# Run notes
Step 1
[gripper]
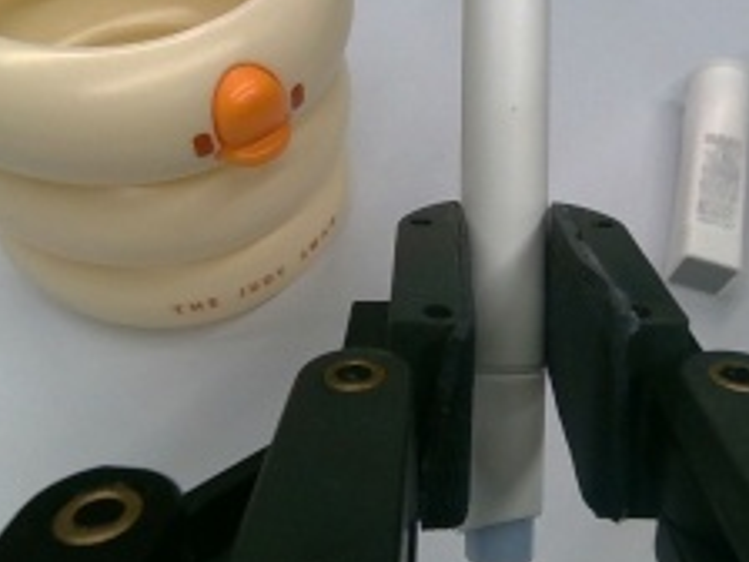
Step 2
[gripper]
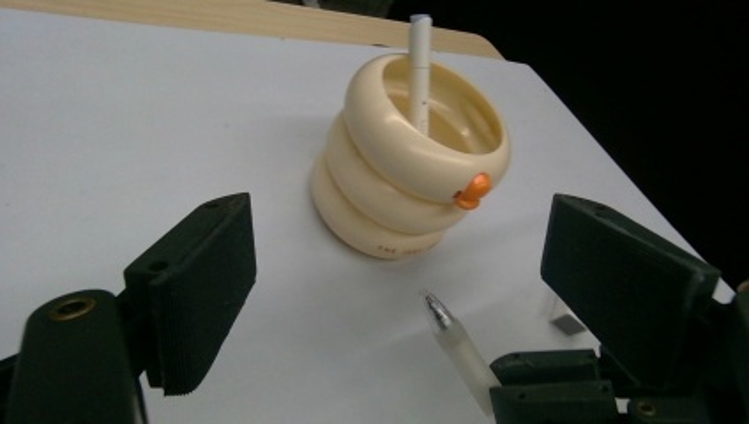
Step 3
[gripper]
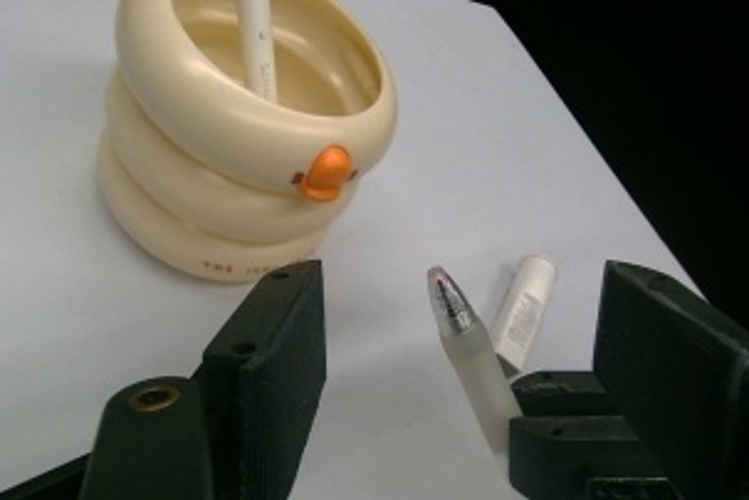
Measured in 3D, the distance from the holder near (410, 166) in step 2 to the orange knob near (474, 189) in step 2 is 36 mm.
